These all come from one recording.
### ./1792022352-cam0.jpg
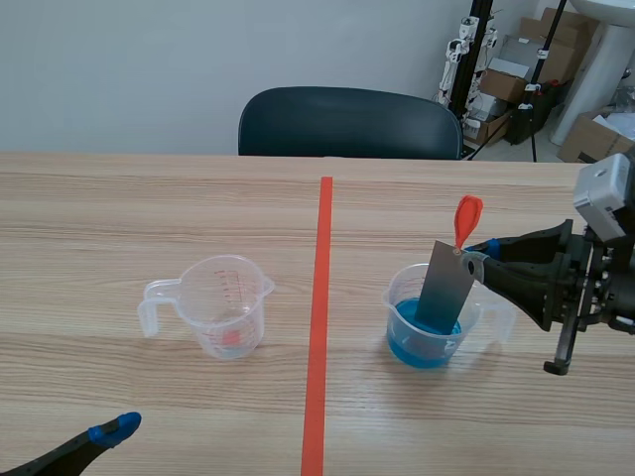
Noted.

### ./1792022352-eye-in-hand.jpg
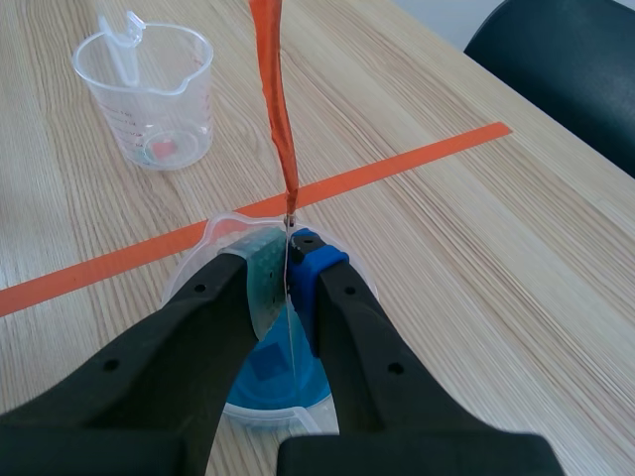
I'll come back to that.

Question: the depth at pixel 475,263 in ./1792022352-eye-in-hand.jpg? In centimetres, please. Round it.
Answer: 30

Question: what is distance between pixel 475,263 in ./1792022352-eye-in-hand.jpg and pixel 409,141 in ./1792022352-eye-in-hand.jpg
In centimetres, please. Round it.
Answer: 14

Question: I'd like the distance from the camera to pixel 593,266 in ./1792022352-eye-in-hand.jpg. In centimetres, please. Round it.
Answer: 31

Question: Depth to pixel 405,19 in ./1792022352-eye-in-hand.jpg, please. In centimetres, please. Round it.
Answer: 54

